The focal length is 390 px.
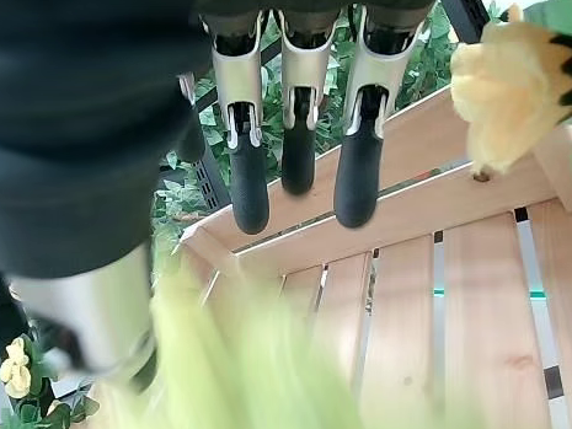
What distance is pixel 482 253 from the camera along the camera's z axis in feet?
1.096

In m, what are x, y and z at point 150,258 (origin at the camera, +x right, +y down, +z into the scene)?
(-0.032, 0.011, 0.089)

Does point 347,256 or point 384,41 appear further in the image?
point 347,256

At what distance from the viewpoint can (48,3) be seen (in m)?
0.042

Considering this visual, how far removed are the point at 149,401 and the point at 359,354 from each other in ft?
0.659

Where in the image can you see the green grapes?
(279,422)

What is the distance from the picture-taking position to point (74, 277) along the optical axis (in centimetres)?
7.7

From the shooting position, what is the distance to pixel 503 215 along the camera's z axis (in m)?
0.350

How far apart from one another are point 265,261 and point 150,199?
1.379 ft

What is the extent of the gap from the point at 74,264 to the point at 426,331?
296 millimetres

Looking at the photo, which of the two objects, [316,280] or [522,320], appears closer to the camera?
[522,320]

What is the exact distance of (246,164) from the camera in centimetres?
15.7

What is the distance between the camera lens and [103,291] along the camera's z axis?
0.083 m

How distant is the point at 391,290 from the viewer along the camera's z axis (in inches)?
14.43

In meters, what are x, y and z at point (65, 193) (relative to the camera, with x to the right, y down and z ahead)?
(-0.036, -0.003, 0.060)

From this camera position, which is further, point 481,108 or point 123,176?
point 481,108

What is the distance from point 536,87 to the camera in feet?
0.309

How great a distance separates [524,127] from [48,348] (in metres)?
0.128
